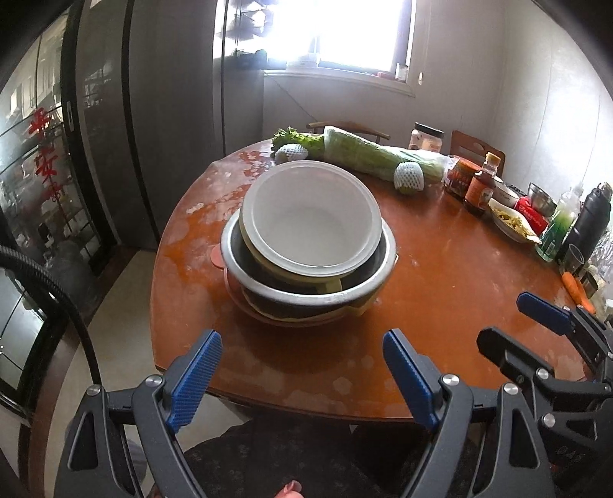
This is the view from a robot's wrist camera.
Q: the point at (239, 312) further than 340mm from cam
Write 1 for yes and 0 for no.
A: 0
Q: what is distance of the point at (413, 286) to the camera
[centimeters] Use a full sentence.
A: The z-distance from the camera to the point at (413, 286) is 25.5cm.
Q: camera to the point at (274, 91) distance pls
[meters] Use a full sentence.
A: The estimated depth of the point at (274, 91) from the camera is 1.117m.
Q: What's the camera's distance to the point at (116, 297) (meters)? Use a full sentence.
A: The camera sees the point at (116, 297) at a depth of 1.003m.
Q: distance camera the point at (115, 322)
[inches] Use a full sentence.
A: Along the camera's viewing axis, the point at (115, 322) is 35.5in out.
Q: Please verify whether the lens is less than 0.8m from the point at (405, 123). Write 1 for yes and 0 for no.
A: 0
